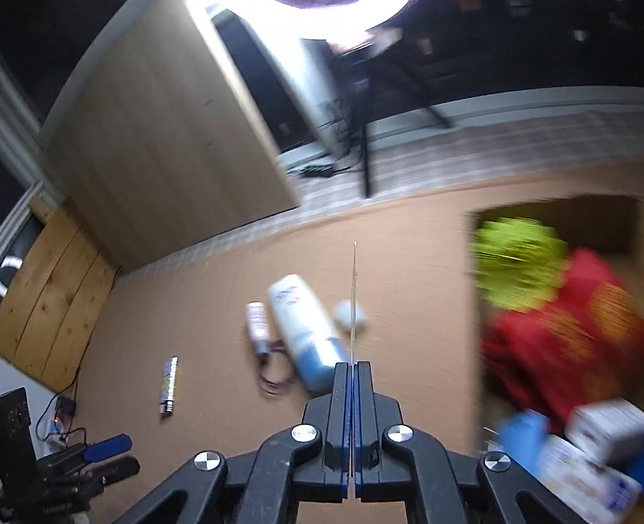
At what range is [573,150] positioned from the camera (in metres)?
0.29

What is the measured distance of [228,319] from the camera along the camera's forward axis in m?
0.38

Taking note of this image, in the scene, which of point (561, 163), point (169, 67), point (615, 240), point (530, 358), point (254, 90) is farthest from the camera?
point (254, 90)

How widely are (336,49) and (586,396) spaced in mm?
417

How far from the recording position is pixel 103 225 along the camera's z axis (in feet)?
1.96

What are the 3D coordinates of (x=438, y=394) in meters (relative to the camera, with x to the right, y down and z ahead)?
(0.087, 0.100, 0.209)

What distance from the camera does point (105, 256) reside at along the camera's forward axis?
28.40 inches

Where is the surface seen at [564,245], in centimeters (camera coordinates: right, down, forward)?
(20.3, -1.9, 20.5)

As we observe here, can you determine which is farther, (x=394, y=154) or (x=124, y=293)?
(x=124, y=293)

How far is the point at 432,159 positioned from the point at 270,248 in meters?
0.26

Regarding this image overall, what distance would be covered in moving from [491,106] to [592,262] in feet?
1.14

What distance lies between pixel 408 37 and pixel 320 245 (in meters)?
0.43

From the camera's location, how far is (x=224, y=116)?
393 millimetres

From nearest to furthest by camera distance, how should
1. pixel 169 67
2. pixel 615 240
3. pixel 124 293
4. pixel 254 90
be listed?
pixel 615 240 → pixel 169 67 → pixel 254 90 → pixel 124 293

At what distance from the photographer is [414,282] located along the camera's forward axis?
0.28 meters

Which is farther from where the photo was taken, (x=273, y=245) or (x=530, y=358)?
(x=273, y=245)

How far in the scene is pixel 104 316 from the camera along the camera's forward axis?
0.64 m

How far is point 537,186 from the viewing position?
11.01 inches

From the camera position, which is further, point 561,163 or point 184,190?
point 184,190

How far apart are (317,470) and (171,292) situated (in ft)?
1.69

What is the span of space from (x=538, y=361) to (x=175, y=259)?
0.61 m

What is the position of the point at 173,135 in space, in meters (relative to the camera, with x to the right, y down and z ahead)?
(-0.237, -0.203, 0.426)

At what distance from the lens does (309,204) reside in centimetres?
45.8
